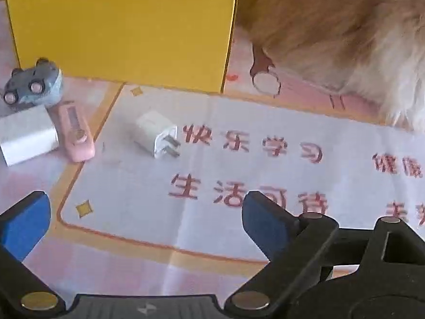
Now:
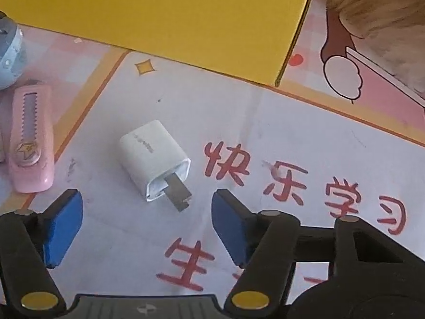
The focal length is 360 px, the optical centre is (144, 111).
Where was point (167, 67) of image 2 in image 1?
[150, 90]
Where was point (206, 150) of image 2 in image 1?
[184, 129]
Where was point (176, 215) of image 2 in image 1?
[173, 161]
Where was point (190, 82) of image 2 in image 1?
[167, 96]
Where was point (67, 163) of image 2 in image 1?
[100, 144]
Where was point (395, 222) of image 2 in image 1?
[315, 156]
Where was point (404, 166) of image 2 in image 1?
[316, 127]
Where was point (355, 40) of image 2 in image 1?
[274, 62]
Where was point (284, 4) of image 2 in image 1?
[217, 38]
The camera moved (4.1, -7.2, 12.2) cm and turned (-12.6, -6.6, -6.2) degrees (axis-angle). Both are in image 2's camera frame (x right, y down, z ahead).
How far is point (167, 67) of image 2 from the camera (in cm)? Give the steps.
In image 1: (150, 90)
Lens distortion: small
Without the rotation = (150, 90) rotated by (12.6, 6.6, 6.2) degrees = (200, 11)
Shift in y = 11 − 67 = -56 px
Pixels from centre = 11 − 111 = -100 px
Depth = (focal length × move down − pixels from centre × move ahead) ÷ shift = (360 × (-7.2) − (-100) × 12.2) ÷ (-56) = (-2592 − (-1220)) ÷ (-56) = -1372 ÷ (-56) = 24.5 cm
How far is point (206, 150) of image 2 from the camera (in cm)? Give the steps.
In image 1: (184, 129)
Lens distortion: small
Without the rotation = (184, 129) rotated by (12.6, 6.6, 6.2) degrees = (230, 56)
Shift in y = 56 − 150 = -94 px
Pixels from centre = 56 − 111 = -55 px
Depth = (focal length × move down − pixels from centre × move ahead) ÷ shift = (360 × (-7.2) − (-55) × 12.2) ÷ (-94) = (-2592 − (-671)) ÷ (-94) = -1921 ÷ (-94) = 20.4 cm
